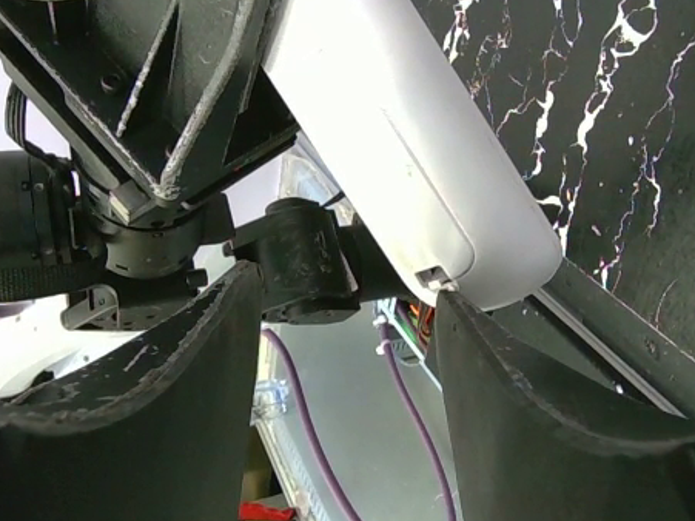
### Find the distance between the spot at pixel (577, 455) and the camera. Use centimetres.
6.4 centimetres

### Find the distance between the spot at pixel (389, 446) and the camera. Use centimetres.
59.0 centimetres

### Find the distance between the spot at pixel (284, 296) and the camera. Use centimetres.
41.4 centimetres

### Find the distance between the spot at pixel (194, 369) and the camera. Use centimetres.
9.6 centimetres

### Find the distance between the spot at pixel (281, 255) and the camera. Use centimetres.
42.0 centimetres

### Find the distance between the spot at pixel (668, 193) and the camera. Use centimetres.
29.7 centimetres

